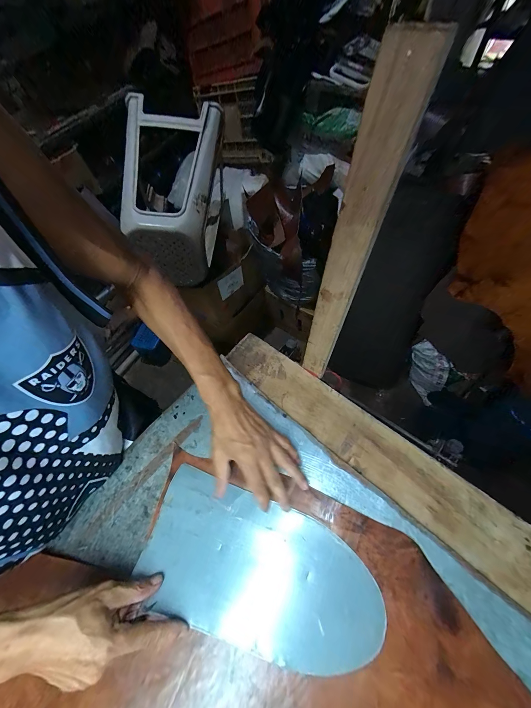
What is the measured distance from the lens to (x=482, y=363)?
3.382ft

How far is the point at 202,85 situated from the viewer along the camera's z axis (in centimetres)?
126.7

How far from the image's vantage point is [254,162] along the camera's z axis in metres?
1.312

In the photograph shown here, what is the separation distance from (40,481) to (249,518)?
9.91 inches

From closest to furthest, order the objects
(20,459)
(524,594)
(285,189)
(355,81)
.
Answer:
(20,459), (524,594), (355,81), (285,189)

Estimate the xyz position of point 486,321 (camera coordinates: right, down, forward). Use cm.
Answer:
(75.6, -11.3, 91.9)

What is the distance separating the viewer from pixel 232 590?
328mm

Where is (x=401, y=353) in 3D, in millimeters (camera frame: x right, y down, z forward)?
(658, -4, 1289)

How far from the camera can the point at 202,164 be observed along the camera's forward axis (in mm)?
980

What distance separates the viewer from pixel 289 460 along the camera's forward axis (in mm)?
374

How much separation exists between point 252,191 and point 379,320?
91.7 cm

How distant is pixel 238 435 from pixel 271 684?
0.269 metres

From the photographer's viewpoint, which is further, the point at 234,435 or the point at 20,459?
the point at 234,435

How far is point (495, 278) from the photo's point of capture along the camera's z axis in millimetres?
814

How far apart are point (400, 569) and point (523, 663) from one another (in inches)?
5.44

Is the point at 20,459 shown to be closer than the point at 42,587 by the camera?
Yes

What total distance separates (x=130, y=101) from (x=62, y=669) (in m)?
1.469

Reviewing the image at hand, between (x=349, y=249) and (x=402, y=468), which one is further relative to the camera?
(x=402, y=468)

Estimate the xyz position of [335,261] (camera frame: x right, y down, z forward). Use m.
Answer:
(0.072, -0.096, 0.274)

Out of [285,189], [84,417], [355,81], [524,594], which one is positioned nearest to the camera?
[84,417]

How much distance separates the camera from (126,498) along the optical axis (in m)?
0.381

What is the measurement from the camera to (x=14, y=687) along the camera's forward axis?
0.291 meters

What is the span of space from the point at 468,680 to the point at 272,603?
21.5 cm
